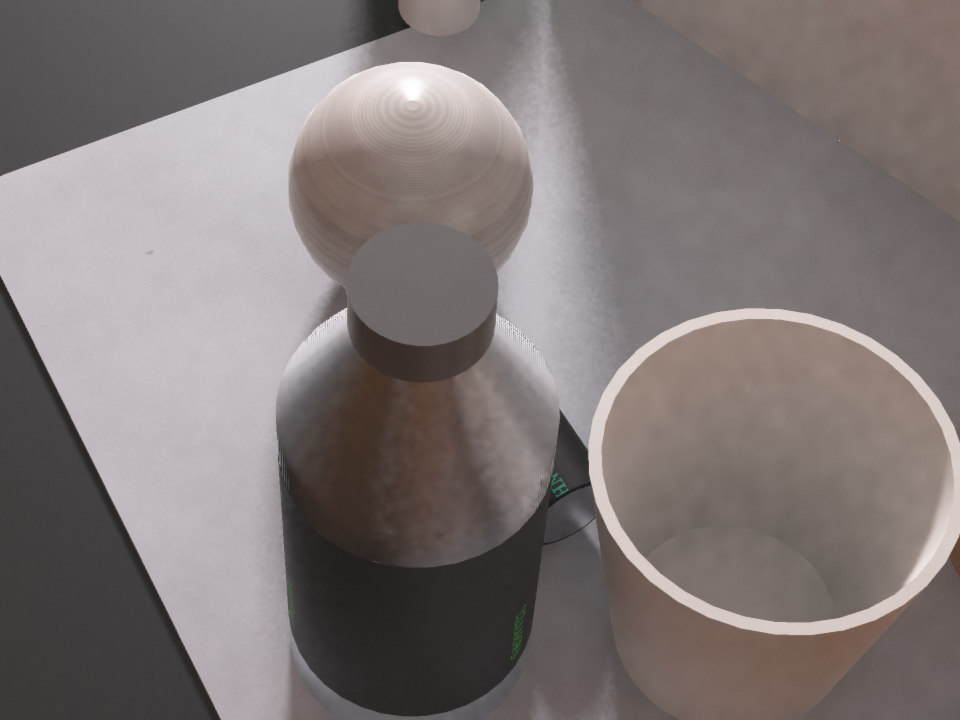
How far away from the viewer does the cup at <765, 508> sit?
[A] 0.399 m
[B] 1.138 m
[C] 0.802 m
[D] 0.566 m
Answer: [D] 0.566 m
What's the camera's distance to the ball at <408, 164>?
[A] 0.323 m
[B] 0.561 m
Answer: [B] 0.561 m
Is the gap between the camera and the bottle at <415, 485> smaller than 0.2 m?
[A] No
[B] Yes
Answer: [A] No
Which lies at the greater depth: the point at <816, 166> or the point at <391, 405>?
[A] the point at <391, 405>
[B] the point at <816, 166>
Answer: [B] the point at <816, 166>
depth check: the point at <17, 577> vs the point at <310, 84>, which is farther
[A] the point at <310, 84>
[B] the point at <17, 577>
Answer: [A] the point at <310, 84>
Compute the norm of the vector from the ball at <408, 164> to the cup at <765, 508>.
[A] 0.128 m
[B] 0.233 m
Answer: [A] 0.128 m
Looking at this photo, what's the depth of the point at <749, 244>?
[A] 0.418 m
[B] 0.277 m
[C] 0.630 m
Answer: [C] 0.630 m
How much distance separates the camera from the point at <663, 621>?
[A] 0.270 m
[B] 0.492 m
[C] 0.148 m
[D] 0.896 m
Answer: [B] 0.492 m
